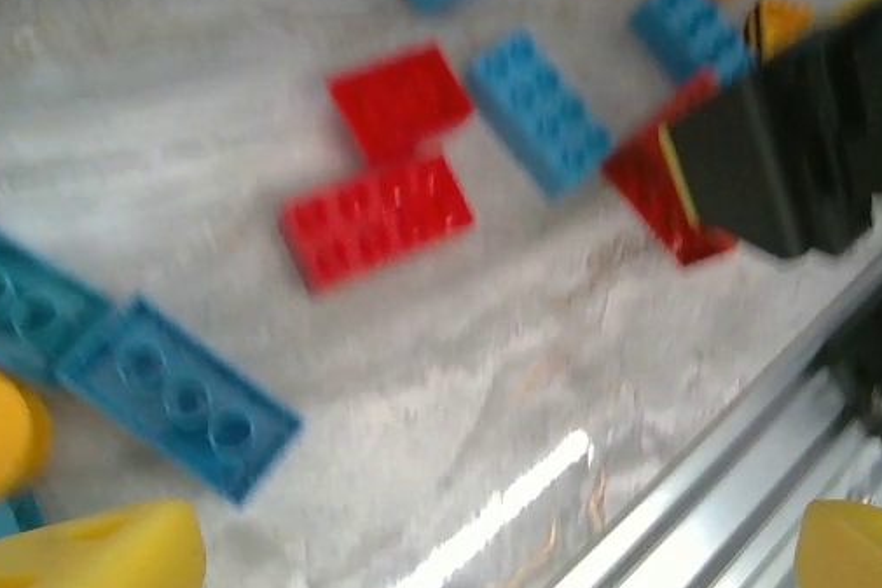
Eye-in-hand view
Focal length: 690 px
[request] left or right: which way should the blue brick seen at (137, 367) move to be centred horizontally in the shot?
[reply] right
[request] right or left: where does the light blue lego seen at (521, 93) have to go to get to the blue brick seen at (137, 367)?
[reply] left
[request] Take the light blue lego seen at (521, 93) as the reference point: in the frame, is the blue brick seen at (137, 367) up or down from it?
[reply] down
